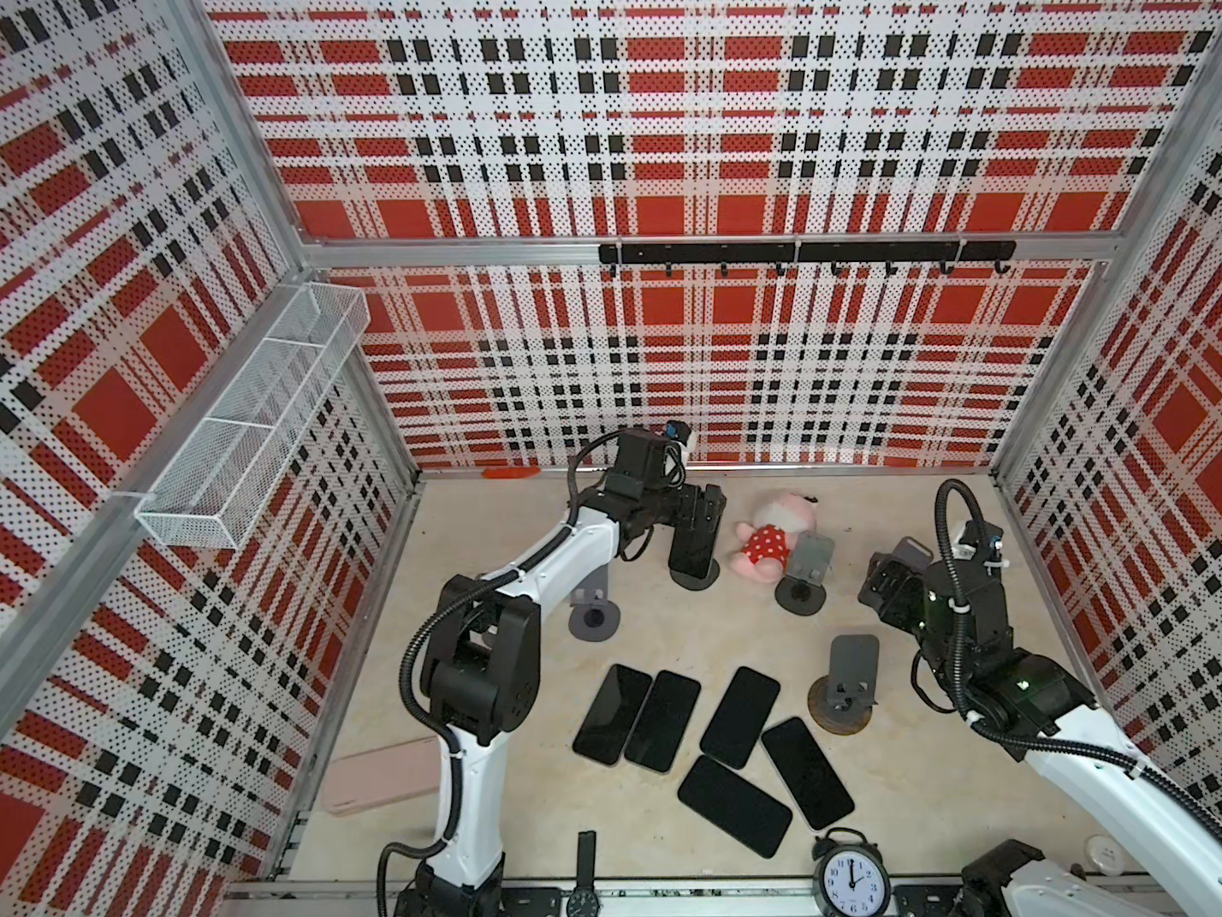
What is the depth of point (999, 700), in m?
0.534
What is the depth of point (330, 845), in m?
0.817
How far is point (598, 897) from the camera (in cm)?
77.2
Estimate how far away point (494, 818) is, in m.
0.652
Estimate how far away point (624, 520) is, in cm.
71.2
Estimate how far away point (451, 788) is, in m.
0.587
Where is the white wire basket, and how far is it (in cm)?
(217, 479), 70.7 cm
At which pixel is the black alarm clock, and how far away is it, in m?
(851, 877), 0.755 m
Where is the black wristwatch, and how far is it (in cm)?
(583, 904), 75.7 cm
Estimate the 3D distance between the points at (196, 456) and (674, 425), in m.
0.558
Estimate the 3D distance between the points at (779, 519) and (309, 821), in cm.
82.0
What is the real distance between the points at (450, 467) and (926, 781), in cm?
102.2
